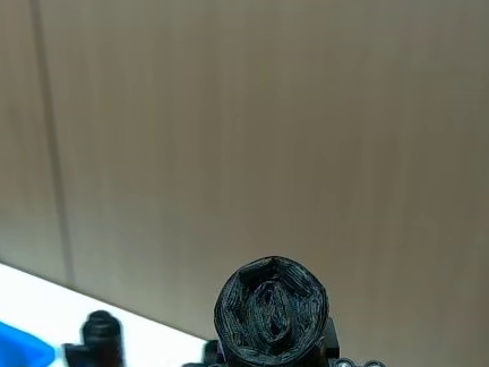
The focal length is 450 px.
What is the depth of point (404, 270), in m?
0.462
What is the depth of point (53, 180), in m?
0.663
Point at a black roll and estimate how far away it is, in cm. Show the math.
Pixel: (272, 306)
Opposite edges: (221, 343), (323, 338)
Span in pixels = √((323 - 221)² + (343 - 338)²) = 102 px
Real span ≈ 3.0 cm
Depth = focal length · real span / span in pixels = 450 · 3.0 / 102 = 13.2 cm
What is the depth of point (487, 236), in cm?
41.6
